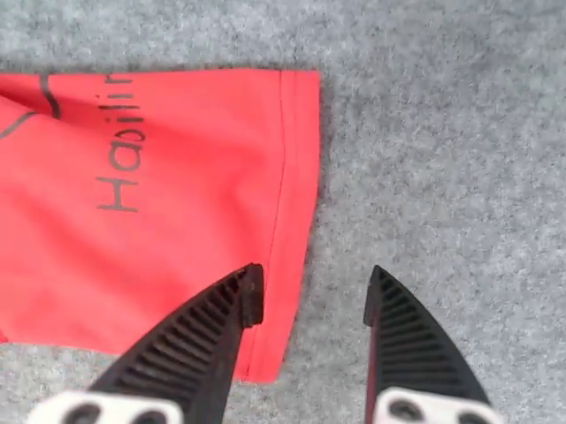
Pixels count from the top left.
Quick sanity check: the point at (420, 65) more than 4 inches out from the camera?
yes
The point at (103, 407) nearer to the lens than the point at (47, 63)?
yes
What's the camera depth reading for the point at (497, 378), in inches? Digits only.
9.2
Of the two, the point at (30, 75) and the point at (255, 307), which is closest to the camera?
point at (255, 307)
